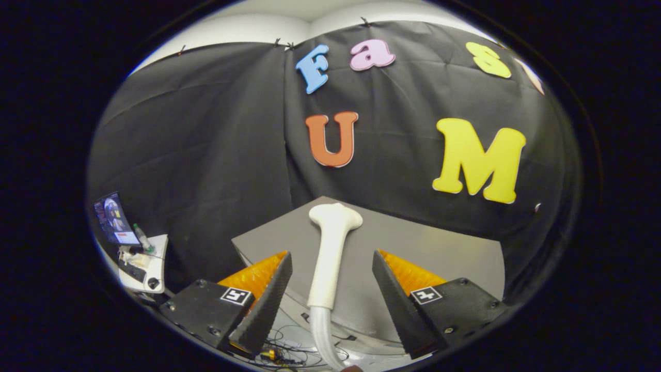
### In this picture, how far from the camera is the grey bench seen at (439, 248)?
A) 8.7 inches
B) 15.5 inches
A) 8.7 inches

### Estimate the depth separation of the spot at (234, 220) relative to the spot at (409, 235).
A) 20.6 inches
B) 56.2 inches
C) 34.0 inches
A) 20.6 inches

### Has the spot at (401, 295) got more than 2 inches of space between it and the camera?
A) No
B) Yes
B) Yes

